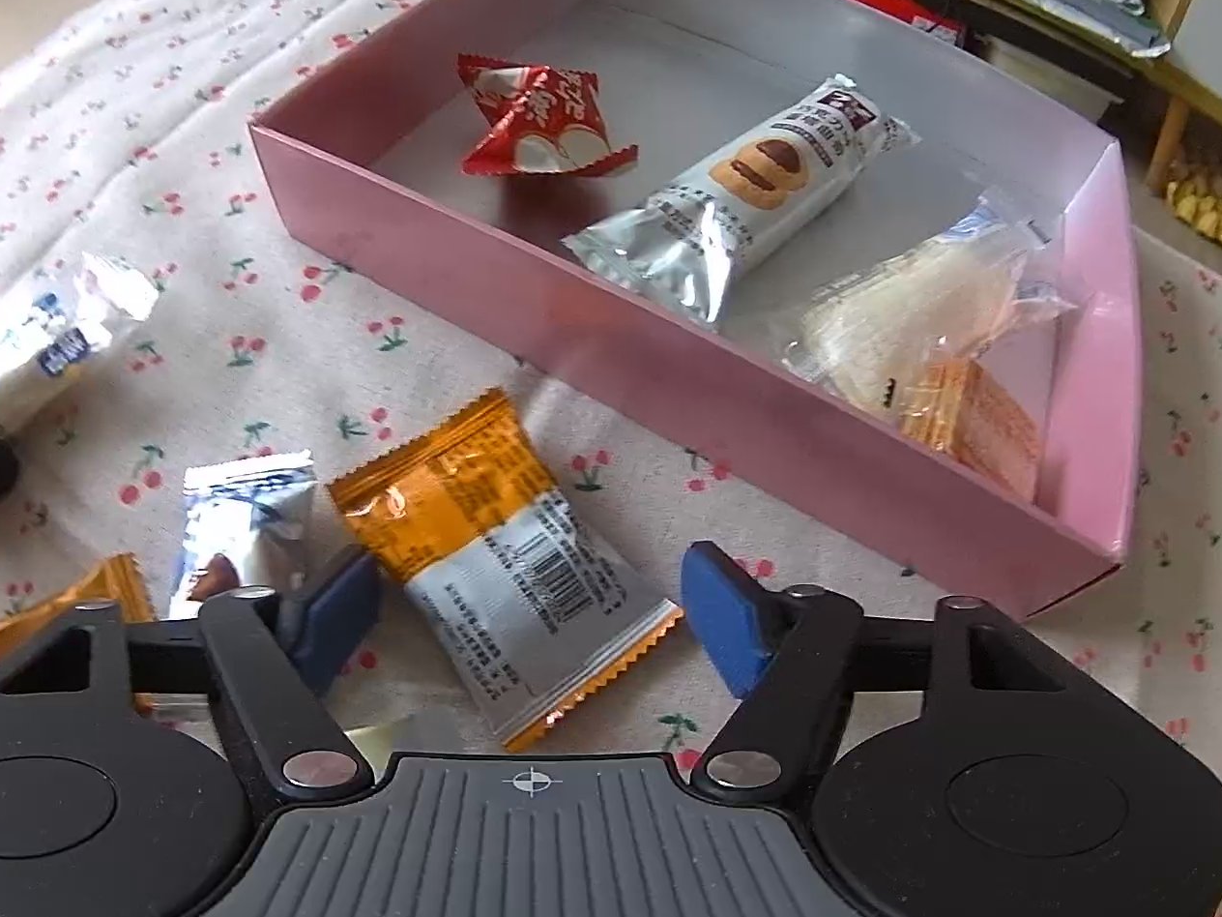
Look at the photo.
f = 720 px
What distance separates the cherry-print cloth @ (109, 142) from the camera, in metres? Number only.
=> 0.260
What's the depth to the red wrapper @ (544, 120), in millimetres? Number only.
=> 207
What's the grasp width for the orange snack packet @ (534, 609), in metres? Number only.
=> 0.040
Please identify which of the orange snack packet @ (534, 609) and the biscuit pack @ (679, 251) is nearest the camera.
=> orange snack packet
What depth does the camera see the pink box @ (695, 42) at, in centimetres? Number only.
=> 28.5
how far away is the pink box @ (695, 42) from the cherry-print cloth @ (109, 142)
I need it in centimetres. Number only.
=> 25.9
